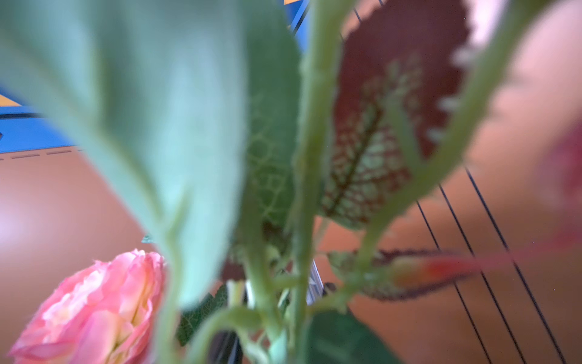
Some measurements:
Seen from the camera, point (x=66, y=207) lies at a depth of 392 mm.
From where the picture was taken, point (x=459, y=192) is about 270 mm away.
From the lens, point (x=335, y=329) is about 64 mm away.
The range from the camera to point (x=400, y=314) is 378 mm.
In this image, the depth of point (x=515, y=73) is roughly 212 mm.
From the viewpoint of this photo, point (x=516, y=325) is 250 mm away.
Measured from the camera, point (x=244, y=299) is 88 mm away.
